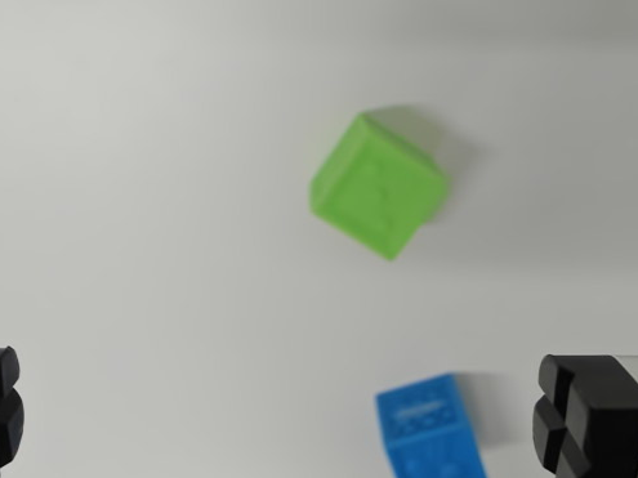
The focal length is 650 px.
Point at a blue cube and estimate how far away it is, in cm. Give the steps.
Location: (431, 450)
Opposite edges: (388, 457), (475, 432)
Span in pixels = sqrt((475 - 388)^2 + (457 - 432)^2) = 91 px
Physical span: about 5.4 cm
Distance = focal length * physical span / span in pixels = 650 * 5.4 / 91 = 38.6 cm
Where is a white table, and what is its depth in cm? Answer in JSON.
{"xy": [102, 143], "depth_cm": 39.5}
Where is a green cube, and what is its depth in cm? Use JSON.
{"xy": [378, 184], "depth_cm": 34.6}
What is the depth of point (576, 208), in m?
0.398
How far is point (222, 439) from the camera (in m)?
0.454
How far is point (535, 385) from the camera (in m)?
0.433
